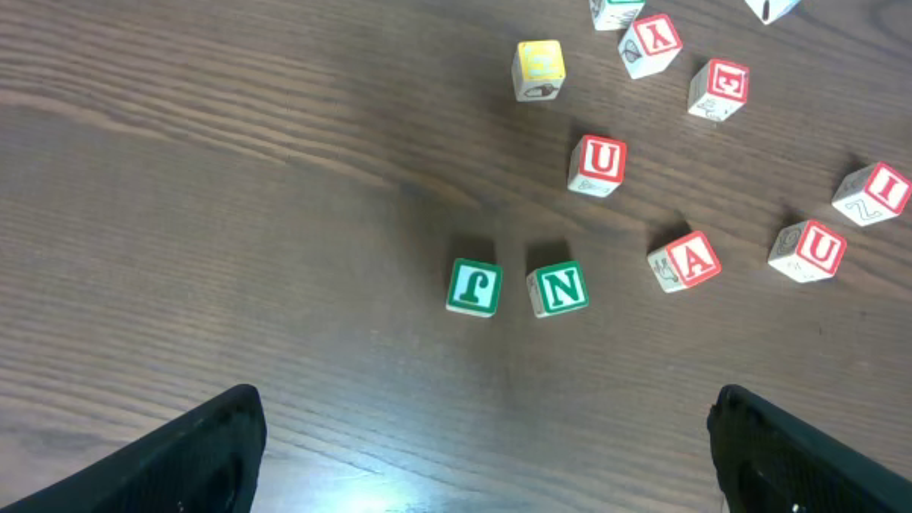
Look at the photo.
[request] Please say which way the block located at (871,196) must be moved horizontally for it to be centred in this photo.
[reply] left
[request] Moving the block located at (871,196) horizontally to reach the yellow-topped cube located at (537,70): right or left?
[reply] left
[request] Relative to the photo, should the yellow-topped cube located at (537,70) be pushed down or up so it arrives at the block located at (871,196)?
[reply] down
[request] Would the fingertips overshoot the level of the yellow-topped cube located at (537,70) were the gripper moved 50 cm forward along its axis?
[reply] yes
